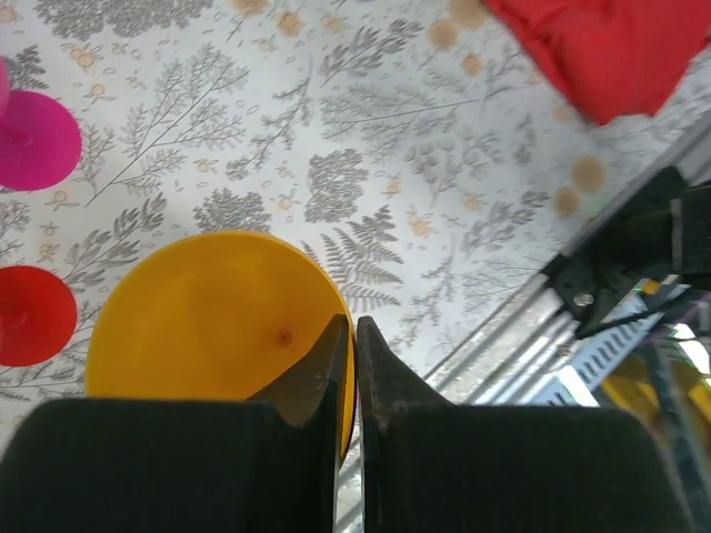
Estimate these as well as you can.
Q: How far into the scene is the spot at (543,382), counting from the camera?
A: 420 mm
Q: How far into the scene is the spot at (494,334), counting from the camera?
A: 410 mm
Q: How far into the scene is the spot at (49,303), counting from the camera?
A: 320 mm
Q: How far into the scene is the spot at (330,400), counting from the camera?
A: 80 mm
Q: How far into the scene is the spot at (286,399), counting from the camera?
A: 80 mm
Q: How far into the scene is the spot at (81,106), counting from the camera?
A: 330 mm
